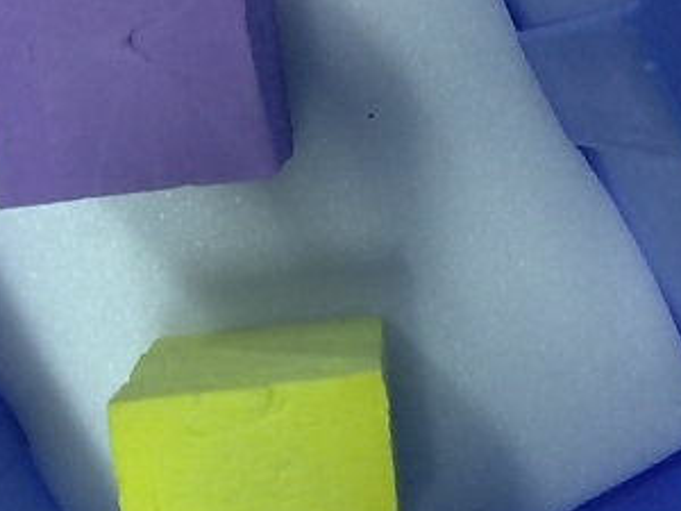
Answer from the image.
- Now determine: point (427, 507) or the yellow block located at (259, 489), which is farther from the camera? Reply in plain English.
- Point (427, 507) is farther.
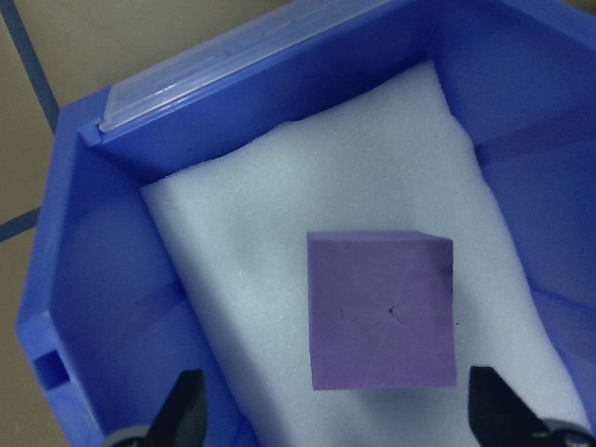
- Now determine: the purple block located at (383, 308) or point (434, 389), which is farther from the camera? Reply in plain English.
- Point (434, 389) is farther.
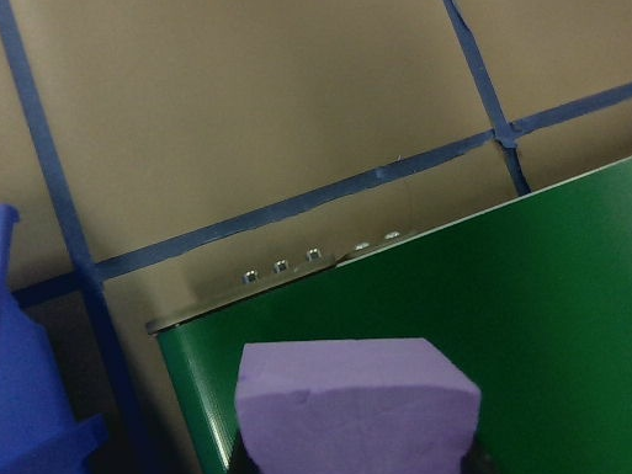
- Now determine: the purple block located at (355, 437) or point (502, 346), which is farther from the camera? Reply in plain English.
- Point (502, 346) is farther.
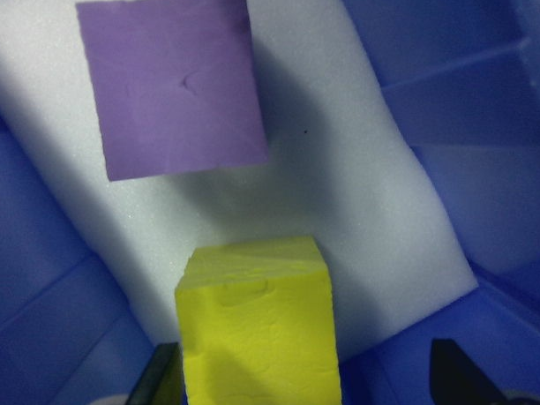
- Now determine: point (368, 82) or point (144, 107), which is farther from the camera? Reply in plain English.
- Point (368, 82) is farther.
